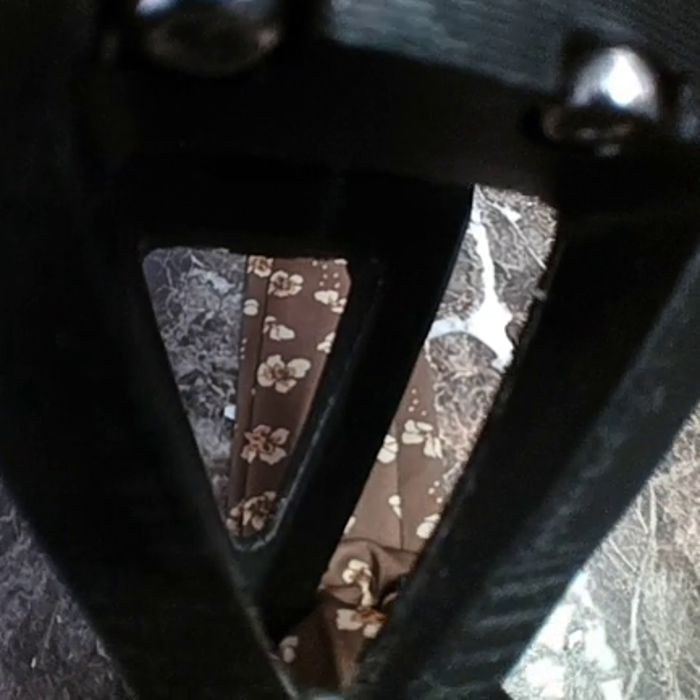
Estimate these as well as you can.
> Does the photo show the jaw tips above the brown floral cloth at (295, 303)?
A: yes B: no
B: no
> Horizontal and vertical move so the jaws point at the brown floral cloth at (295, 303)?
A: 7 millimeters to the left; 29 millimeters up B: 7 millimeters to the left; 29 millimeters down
A: 7 millimeters to the left; 29 millimeters up
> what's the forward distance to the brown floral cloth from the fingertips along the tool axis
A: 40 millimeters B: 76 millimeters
B: 76 millimeters
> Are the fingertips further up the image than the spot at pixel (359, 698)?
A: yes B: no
A: yes
